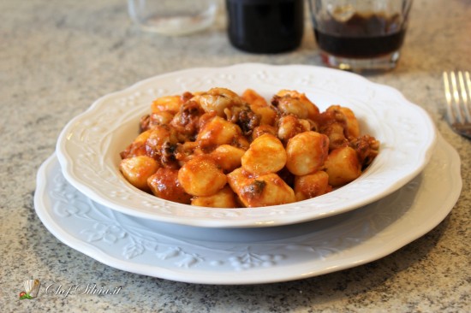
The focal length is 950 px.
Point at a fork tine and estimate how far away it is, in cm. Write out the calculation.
Location: (449, 100)
Edge pixels: (445, 72), (452, 124)
Span in the image = √((452 − 445)² + (124 − 72)²) = 52 px
True span ≈ 3.9 cm
Depth = focal length × true span / span in the image = 950 × 3.9 / 52 = 71.2 cm
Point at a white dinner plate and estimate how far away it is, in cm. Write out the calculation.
Location: (250, 243)
Edge pixels: (62, 239), (445, 215)
Span in the image = √((445 − 62)² + (239 − 215)²) = 384 px
True span ≈ 21.6 cm
Depth = focal length × true span / span in the image = 950 × 21.6 / 384 = 53.4 cm
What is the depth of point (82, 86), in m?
0.850
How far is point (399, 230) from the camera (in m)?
0.534
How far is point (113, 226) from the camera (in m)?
0.556
